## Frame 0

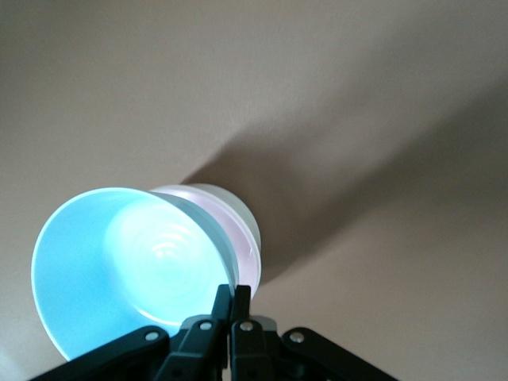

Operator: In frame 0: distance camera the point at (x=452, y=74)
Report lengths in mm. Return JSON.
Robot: {"result_mm": 203}
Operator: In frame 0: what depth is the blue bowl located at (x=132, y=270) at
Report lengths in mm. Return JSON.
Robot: {"result_mm": 207}
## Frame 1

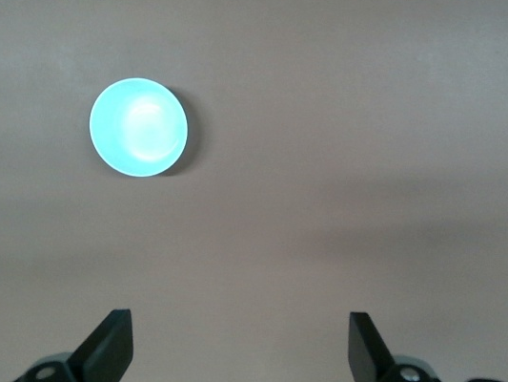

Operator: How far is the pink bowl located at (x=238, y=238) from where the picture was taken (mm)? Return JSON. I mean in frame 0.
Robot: {"result_mm": 238}
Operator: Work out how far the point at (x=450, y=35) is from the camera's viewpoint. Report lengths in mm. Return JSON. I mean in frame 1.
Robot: {"result_mm": 472}
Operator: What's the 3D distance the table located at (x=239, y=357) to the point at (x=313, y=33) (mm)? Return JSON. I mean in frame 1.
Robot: {"result_mm": 474}
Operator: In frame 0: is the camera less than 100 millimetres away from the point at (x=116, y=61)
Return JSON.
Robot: {"result": false}
